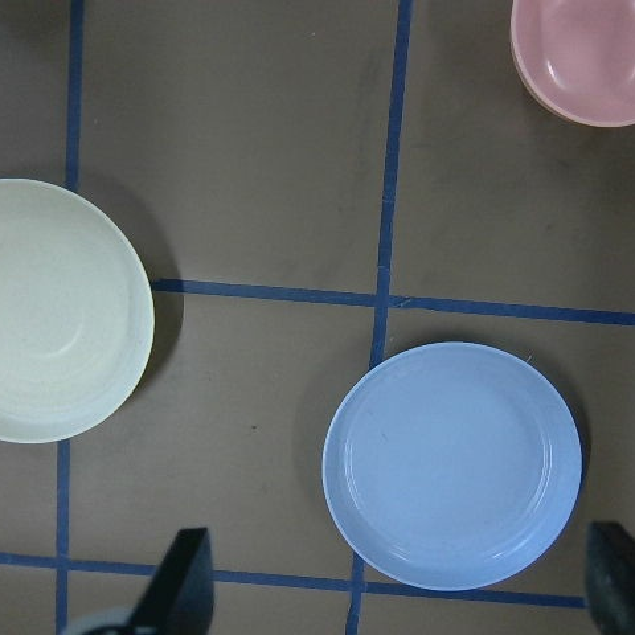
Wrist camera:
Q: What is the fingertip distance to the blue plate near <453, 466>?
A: roughly 34.7 cm
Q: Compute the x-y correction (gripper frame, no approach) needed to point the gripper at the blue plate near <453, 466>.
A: Move 7.0 cm right and 9.8 cm down.
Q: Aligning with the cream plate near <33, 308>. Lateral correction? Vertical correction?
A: Jog 25.8 cm left and 2.9 cm up.
